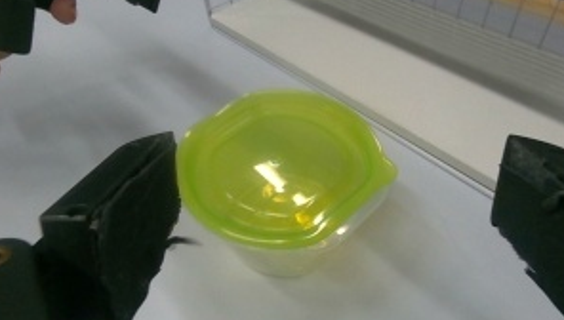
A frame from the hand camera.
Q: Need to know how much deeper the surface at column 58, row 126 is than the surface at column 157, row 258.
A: 25.0 centimetres.
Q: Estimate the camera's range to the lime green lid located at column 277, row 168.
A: 21.4 centimetres.
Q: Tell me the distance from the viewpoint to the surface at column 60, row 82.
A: 37.8 centimetres.
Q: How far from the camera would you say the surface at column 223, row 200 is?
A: 20.1 centimetres.
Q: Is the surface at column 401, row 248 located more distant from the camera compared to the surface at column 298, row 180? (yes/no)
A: Yes.
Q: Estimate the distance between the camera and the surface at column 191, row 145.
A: 22.2 centimetres.
